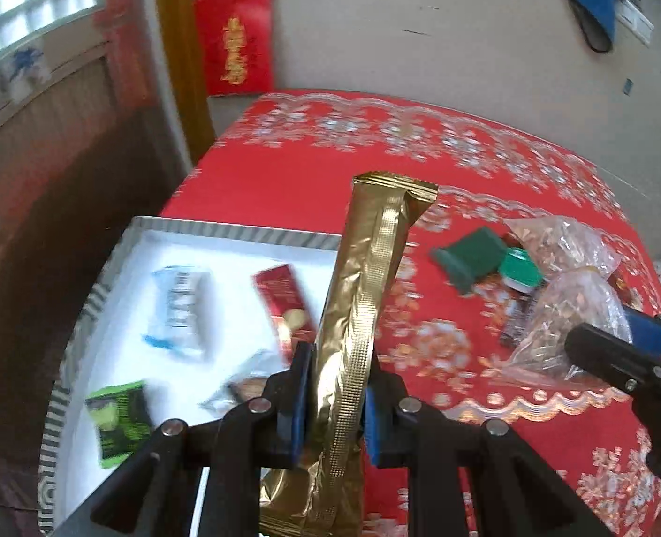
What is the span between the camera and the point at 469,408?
184mm

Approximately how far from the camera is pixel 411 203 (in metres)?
0.141

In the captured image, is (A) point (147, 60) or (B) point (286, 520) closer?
(B) point (286, 520)

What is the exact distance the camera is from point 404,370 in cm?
20.3

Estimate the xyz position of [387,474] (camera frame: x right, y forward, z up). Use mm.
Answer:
(39, 157, -140)

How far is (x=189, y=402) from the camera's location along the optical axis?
177 mm

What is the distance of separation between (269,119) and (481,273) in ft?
1.323

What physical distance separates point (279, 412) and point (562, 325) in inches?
4.67

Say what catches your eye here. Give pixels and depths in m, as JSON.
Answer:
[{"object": "dark green packet", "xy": [471, 258], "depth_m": 0.257}, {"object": "green-lidded cup", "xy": [523, 272], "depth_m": 0.243}, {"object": "long gold foil packet", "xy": [361, 309], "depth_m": 0.104}, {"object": "red flowered tablecloth", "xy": [319, 173], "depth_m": 0.339}]

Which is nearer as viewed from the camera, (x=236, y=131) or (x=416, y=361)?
(x=416, y=361)

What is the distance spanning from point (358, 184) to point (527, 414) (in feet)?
0.743

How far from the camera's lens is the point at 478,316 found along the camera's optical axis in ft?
0.759

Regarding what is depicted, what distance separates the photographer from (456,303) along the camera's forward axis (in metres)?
0.239

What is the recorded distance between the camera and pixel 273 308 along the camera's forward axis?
0.707ft

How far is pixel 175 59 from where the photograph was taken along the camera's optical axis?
1.364 ft

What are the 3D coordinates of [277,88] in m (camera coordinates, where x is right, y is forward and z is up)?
(-0.116, 0.533, 0.394)

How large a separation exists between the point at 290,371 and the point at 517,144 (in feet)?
1.982

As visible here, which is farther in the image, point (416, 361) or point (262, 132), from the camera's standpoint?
point (262, 132)
